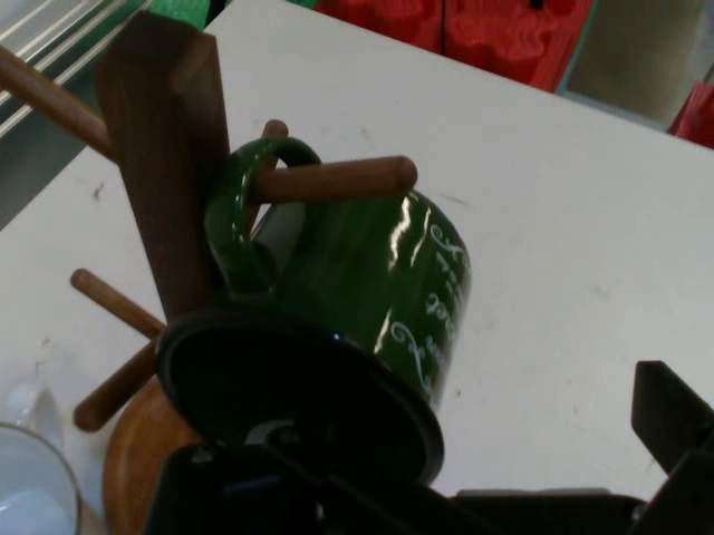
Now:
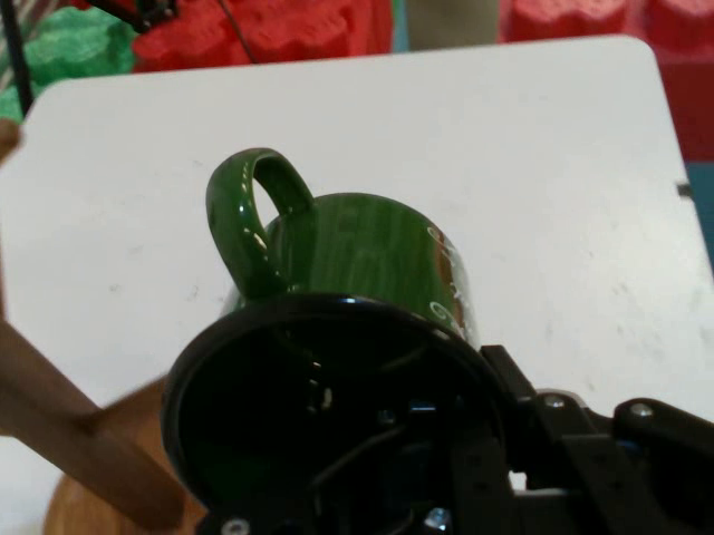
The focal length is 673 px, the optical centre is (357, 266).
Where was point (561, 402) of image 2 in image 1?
on the gripper
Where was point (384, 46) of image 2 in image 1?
[557, 81]
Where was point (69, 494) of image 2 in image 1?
[148, 407]
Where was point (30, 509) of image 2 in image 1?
hidden
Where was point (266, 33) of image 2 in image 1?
[462, 26]
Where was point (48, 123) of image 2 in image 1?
[235, 30]
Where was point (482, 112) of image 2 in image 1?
[659, 202]
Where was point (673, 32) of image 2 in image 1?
out of view
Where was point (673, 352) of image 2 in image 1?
out of view
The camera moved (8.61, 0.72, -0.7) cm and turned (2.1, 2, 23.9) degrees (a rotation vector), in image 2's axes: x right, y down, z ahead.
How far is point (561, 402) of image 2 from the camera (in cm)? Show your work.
Match in image 1: it moves with the camera, so can't triangulate
Estimated depth: about 14.0 cm
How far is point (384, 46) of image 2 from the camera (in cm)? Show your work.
Match in image 1: (557, 81)
Lens distortion: small
With the camera's turn undone = (557, 81) rotated by (-2.1, -2, -23.9) degrees = (445, 49)
Disparity in x = 445 - 384 = 61 px
Pixels from centre = 445 - 357 = 88 px
Depth = (focal length * move right - pixels from centre * move ahead) / disparity = (673 * 8.61 - 88 * (-0.7)) / 61 = (5794.53 - (-61.6)) / 61 = 5856.13 / 61 = 96.0 cm
